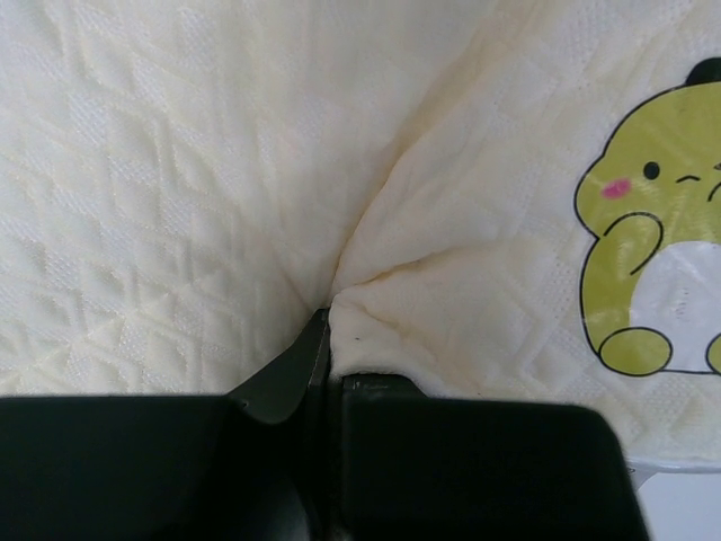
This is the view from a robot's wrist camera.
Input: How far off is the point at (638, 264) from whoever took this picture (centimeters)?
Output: around 12.4 cm
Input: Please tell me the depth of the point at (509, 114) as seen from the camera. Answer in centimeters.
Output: around 11.9 cm
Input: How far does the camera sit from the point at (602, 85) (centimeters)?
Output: around 12.0 cm
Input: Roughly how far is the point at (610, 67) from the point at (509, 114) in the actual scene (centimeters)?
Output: around 3.1 cm
